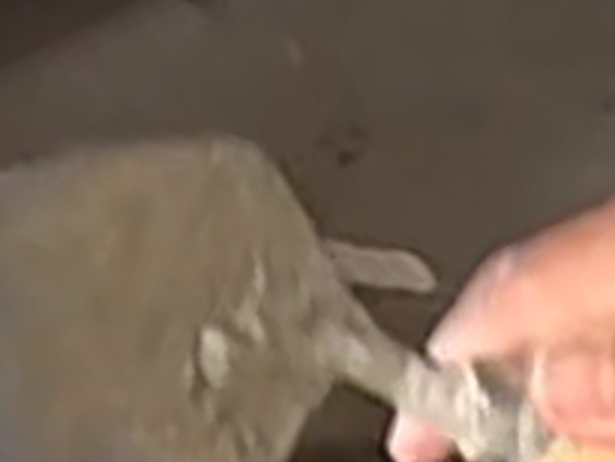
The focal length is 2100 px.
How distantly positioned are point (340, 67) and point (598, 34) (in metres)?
0.176

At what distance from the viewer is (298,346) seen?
41.7 cm

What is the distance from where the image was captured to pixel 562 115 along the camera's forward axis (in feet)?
4.344

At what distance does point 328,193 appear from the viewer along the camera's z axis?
127.5 cm

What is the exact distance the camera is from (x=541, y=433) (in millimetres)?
390

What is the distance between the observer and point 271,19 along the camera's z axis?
140.0cm

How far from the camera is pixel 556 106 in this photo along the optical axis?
1329mm

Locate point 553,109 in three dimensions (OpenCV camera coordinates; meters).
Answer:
(0.156, -0.077, 1.327)

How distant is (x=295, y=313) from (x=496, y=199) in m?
0.863

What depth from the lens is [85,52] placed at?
4.522 ft

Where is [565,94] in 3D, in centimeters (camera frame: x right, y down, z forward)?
(16.5, -8.7, 133.6)

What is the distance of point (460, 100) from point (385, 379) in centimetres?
93.0

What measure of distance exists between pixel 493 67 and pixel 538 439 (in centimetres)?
97.4

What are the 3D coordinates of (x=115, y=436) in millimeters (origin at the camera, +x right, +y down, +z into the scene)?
(-37, 40, 412)

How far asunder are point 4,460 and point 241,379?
47 mm

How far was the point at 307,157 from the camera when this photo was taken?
1292 mm

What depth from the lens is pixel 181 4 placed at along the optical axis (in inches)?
55.84

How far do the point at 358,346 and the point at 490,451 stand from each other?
3.7 centimetres
